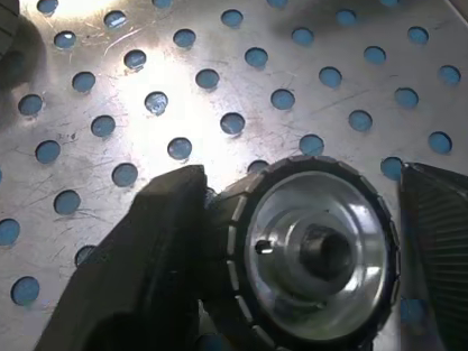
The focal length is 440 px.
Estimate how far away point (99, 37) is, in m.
0.121
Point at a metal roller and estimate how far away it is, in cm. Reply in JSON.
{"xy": [317, 257], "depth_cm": 7.9}
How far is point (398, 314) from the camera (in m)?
0.097
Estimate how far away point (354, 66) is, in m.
0.120
